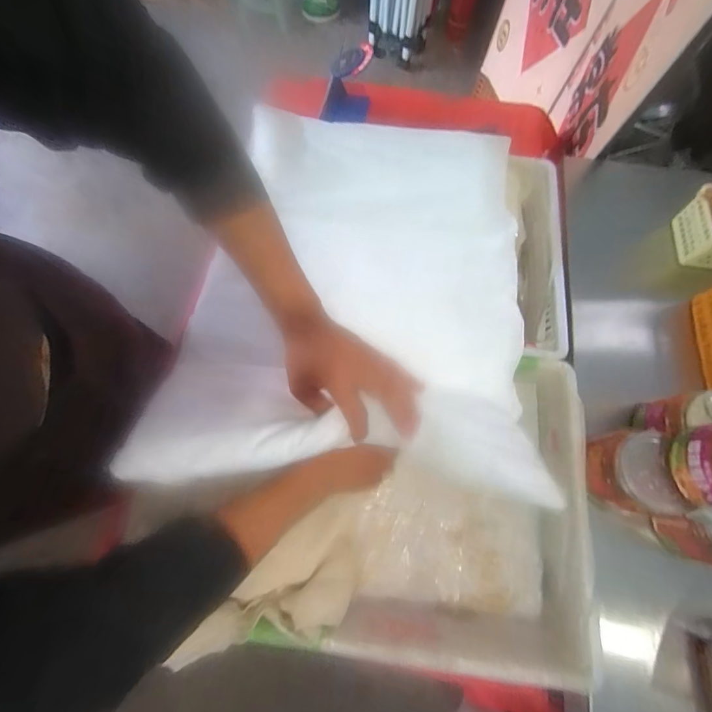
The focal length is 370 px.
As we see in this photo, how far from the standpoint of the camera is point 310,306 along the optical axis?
43.4cm

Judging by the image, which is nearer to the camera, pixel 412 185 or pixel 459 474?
pixel 459 474

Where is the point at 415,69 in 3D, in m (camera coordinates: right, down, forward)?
(0.324, -1.579, 1.963)

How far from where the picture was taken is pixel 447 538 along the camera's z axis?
0.607m

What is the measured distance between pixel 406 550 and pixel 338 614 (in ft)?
0.484

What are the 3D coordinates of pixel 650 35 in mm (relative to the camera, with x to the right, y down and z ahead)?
(563, -616, 693)

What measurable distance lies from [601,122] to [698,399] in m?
0.679

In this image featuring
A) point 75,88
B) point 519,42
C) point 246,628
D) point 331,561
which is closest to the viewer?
point 75,88

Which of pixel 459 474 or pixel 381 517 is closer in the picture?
pixel 459 474

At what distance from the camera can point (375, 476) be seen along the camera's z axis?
55.0 cm

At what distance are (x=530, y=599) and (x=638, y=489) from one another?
0.787ft

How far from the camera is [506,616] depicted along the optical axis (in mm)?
581

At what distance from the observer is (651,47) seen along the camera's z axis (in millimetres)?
688

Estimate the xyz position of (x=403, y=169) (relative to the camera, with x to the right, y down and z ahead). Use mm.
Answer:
(89, -361, 697)

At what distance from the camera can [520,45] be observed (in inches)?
50.29

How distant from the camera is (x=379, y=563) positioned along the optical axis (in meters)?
0.608

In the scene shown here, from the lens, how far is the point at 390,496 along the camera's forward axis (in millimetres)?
634

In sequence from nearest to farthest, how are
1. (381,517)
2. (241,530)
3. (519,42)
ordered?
(241,530), (381,517), (519,42)

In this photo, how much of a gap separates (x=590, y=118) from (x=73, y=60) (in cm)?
103.4

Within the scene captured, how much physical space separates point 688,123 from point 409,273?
95.6 centimetres

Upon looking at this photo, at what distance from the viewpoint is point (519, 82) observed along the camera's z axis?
4.349 feet

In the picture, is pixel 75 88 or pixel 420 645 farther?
pixel 420 645

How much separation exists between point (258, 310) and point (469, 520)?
1.534 ft
